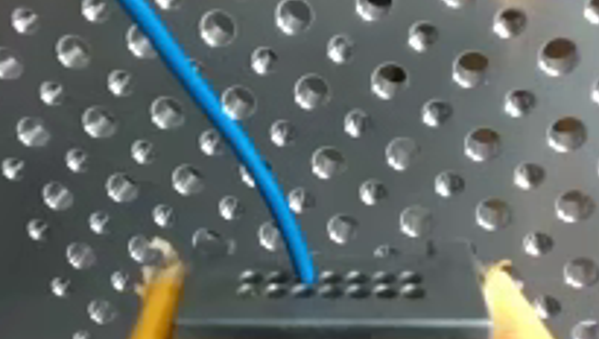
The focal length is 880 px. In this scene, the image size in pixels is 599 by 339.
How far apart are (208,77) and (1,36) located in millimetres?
56

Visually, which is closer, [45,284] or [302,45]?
[302,45]

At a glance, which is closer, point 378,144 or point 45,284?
point 378,144

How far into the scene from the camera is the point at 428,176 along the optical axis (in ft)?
0.745

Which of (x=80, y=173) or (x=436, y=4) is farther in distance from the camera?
(x=80, y=173)

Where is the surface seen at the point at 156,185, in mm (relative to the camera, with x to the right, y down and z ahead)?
(-40, 4, 244)

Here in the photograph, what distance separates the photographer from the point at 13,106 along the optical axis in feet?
0.793

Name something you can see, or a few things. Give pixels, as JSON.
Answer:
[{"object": "blue cable", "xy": [173, 42]}, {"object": "connector", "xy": [331, 322]}]

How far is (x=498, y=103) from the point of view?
214 mm

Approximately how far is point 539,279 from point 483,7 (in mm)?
76

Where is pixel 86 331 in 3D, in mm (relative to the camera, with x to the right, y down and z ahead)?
(-66, 50, 273)

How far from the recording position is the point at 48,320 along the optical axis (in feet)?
0.900

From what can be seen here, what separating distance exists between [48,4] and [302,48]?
66mm

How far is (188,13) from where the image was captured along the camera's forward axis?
0.219 meters

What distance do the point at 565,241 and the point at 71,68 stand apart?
0.137m

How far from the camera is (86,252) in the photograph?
26.3 cm

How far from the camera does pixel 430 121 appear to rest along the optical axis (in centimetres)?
22.1

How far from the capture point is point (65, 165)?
0.810 feet
